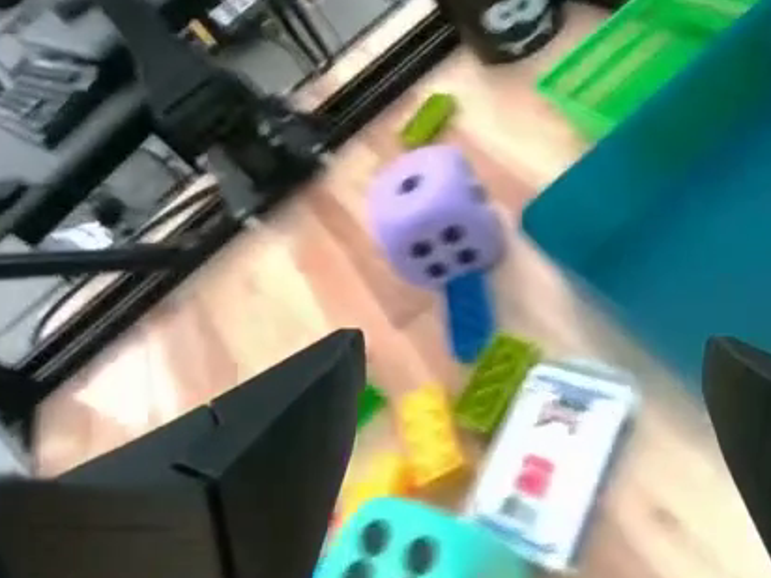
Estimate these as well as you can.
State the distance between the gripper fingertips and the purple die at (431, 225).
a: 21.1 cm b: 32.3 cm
b
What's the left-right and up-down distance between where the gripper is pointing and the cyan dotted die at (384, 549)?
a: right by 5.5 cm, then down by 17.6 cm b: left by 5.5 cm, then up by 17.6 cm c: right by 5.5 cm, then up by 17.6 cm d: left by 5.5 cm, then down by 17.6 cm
d
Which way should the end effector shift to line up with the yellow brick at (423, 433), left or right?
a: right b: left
b
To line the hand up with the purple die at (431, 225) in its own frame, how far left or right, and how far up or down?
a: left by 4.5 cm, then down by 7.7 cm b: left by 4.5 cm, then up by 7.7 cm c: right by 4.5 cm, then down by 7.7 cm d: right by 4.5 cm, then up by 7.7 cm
a
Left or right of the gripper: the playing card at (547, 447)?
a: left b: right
b
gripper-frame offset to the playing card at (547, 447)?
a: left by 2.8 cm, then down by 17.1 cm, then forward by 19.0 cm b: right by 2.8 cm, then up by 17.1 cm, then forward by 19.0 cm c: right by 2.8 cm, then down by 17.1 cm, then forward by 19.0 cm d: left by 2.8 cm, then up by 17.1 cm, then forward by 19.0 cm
c
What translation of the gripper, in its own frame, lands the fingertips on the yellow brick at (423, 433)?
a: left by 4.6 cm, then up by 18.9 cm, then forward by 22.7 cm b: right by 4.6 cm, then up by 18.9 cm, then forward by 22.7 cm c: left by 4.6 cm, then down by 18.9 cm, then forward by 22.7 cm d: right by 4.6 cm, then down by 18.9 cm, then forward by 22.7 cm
c
